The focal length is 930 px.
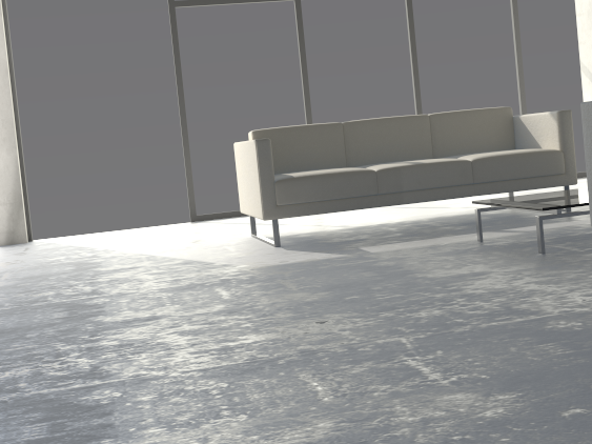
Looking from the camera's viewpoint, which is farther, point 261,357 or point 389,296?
point 389,296

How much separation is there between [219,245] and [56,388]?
313cm

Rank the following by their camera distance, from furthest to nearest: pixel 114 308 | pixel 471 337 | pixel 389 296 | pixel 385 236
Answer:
pixel 385 236 > pixel 114 308 > pixel 389 296 > pixel 471 337

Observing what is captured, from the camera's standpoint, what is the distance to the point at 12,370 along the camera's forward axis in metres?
2.61

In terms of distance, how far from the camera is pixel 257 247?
5.14m

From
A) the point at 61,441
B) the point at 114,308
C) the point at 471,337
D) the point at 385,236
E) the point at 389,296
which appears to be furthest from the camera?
the point at 385,236

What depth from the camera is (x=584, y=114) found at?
125 inches

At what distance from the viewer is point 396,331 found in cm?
260

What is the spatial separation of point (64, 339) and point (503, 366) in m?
1.49

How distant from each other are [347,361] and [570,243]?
2043 millimetres

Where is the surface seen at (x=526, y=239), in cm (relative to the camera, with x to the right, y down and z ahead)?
(108, 8, 434)

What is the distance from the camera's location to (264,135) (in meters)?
5.61

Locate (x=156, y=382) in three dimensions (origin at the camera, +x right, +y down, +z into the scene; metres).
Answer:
(-0.34, 0.39, 2.30)

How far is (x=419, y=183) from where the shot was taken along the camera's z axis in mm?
5188

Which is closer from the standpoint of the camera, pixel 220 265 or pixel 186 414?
pixel 186 414

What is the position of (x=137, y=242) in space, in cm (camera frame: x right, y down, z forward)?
(-105, 13, 620)

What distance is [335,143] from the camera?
18.7 ft

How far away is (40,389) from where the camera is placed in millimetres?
2352

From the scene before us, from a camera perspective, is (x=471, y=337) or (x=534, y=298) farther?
(x=534, y=298)

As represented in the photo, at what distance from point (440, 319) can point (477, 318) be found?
11 centimetres

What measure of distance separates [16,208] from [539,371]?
5.67m

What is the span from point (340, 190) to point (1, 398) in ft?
9.87

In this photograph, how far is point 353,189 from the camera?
16.8 ft
